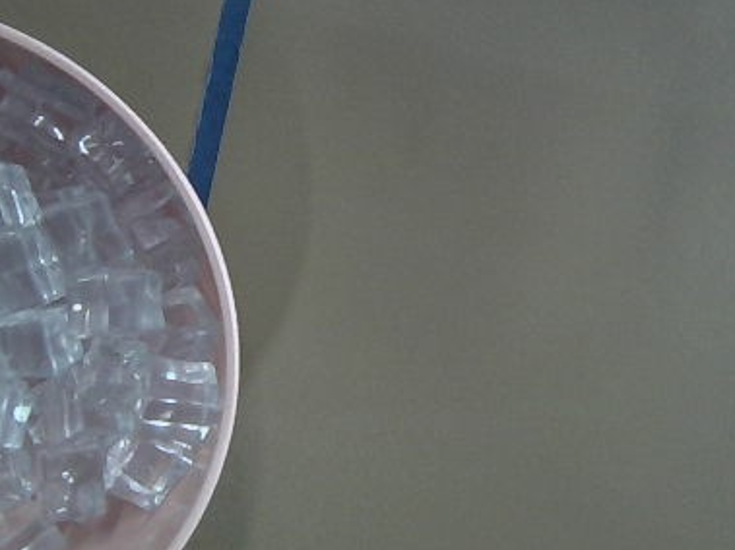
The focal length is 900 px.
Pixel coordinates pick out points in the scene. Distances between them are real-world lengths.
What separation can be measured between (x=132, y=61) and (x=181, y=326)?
0.116 m

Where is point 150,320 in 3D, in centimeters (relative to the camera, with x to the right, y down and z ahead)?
(-7.0, 1.5, 29.8)

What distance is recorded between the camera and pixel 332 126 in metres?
0.349

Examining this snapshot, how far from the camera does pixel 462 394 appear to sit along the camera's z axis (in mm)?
360

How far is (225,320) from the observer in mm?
265

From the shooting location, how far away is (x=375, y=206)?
13.86 inches

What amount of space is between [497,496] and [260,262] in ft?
0.441

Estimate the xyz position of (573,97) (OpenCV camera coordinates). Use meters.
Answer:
(0.080, -0.069, 0.344)

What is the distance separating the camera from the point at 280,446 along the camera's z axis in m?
0.364

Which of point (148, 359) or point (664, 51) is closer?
point (148, 359)

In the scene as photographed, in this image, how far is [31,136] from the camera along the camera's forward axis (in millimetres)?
289

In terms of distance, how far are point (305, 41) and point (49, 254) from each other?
12.3 cm

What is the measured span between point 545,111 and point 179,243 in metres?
0.149

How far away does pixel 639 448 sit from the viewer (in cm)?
36.0

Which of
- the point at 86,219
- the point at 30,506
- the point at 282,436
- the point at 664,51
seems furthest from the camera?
the point at 282,436

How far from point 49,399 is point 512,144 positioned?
0.626 ft

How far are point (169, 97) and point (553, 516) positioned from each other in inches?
8.90

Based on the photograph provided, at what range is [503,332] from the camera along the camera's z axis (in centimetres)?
35.6

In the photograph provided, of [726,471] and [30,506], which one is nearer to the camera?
[30,506]

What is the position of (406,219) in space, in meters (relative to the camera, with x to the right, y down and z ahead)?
(0.015, -0.022, 0.352)

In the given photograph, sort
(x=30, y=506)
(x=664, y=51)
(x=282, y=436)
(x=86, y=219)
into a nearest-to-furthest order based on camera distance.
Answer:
(x=86, y=219), (x=30, y=506), (x=664, y=51), (x=282, y=436)

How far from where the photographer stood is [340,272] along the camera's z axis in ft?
1.166

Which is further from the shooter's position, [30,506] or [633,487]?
[633,487]
